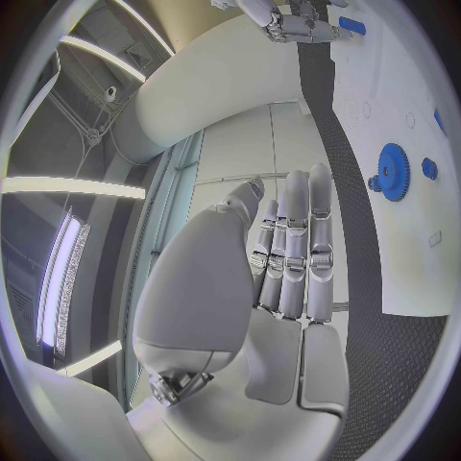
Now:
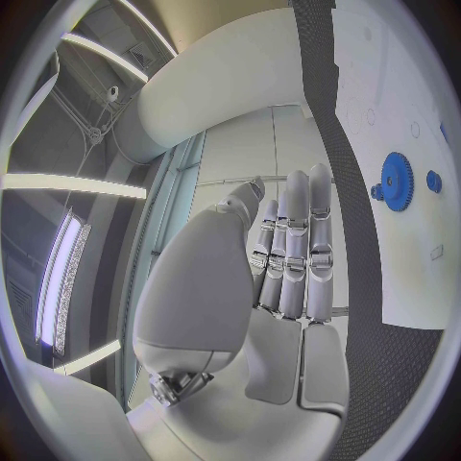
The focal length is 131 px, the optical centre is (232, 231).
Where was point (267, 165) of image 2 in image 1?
[266, 163]
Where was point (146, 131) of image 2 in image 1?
[144, 131]
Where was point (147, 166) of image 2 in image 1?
[145, 166]
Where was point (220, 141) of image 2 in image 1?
[218, 140]
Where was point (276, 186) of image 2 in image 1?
[274, 184]
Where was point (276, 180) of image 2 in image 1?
[274, 177]
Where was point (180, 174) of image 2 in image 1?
[178, 173]
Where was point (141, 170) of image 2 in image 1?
[140, 170]
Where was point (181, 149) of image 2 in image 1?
[179, 148]
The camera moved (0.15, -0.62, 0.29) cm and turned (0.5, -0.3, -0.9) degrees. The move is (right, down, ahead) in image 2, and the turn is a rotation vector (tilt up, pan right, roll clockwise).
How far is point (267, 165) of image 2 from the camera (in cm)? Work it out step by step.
In image 1: (266, 163)
Lens distortion: too large to triangulate
Depth by eye ≈ 112.5 cm
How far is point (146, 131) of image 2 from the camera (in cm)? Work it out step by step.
In image 1: (144, 131)
Lens distortion: too large to triangulate
Depth by eye ≈ 117.7 cm
